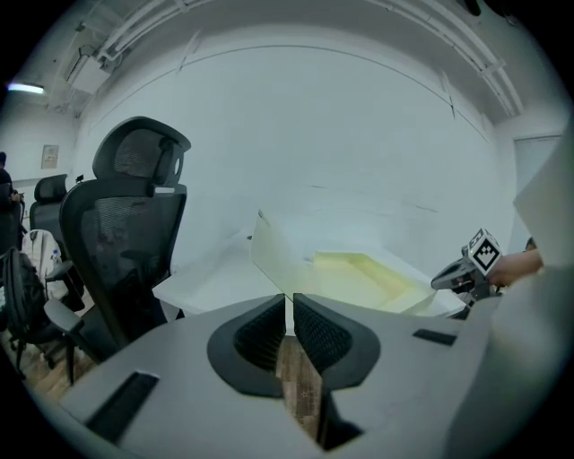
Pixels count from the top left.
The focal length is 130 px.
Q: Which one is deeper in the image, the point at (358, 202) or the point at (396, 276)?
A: the point at (358, 202)
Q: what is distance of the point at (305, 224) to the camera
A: around 0.781 m
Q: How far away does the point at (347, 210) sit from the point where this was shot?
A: around 0.754 m
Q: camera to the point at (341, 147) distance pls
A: around 0.687 m
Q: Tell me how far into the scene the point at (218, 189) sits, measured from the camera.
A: around 0.768 m
